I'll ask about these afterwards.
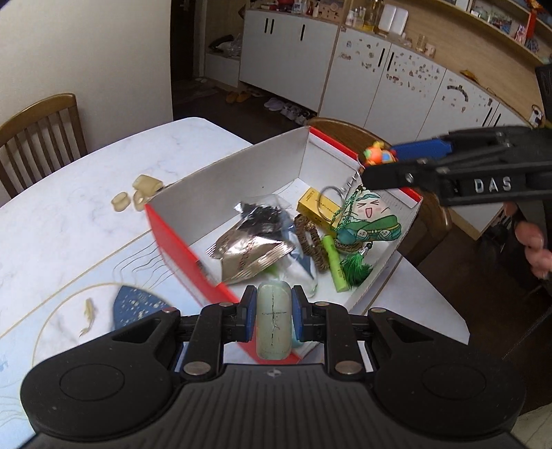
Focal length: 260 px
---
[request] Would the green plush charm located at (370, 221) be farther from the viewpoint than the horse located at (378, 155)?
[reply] Yes.
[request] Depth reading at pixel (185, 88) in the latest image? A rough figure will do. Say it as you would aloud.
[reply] Two thousand four hundred sixty-five millimetres.
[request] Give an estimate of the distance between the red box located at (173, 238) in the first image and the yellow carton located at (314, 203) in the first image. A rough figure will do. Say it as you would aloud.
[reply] One hundred ninety-seven millimetres.
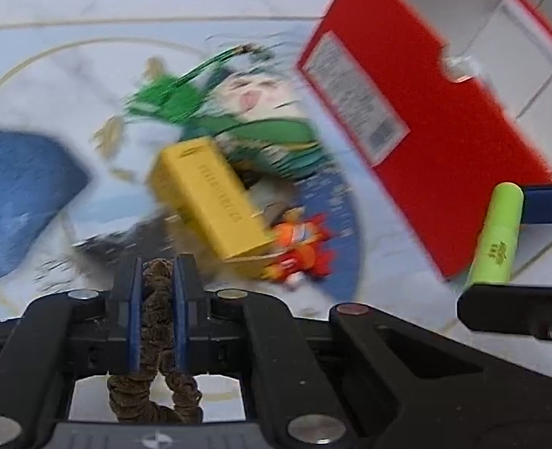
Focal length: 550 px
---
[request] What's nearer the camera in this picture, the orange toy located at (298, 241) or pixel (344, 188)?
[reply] The orange toy located at (298, 241).
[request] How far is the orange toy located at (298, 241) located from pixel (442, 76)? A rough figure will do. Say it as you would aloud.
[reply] One hundred forty-two millimetres.
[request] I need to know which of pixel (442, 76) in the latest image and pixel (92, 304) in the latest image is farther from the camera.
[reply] Pixel (442, 76) in the latest image.
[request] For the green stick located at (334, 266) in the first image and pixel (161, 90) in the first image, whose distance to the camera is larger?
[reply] Pixel (161, 90) in the first image.
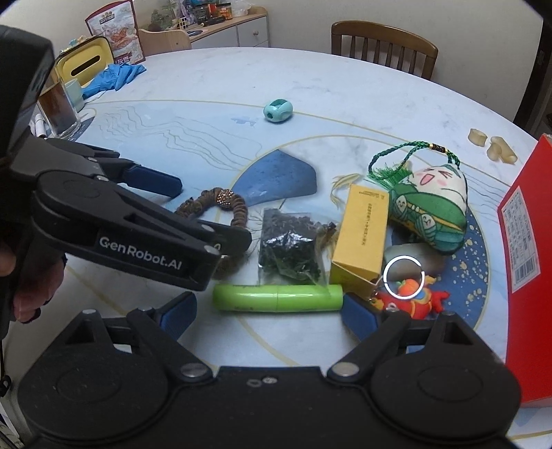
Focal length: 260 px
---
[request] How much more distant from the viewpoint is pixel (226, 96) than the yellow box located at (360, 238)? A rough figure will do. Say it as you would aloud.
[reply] One hundred ninety-three millimetres.
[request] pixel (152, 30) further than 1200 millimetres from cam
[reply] No.
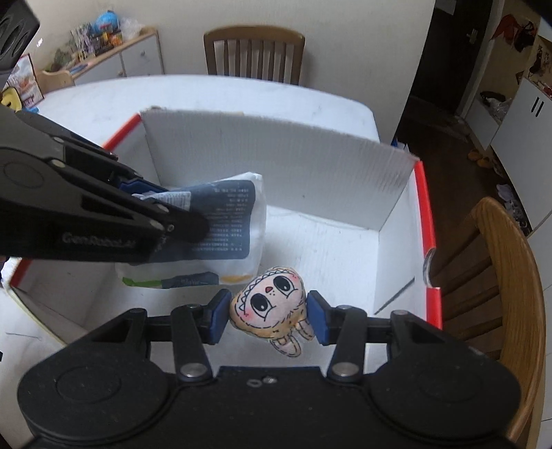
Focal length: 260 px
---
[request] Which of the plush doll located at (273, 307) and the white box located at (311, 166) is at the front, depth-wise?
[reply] The plush doll.
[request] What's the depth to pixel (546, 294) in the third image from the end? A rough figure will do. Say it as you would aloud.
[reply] One hundred seventy-two millimetres.
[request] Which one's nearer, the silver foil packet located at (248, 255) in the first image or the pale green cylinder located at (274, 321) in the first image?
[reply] The pale green cylinder.
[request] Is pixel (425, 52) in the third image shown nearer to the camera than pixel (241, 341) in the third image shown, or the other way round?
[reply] Pixel (241, 341) in the third image shown.
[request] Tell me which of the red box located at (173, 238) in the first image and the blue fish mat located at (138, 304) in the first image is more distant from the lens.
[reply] The blue fish mat.
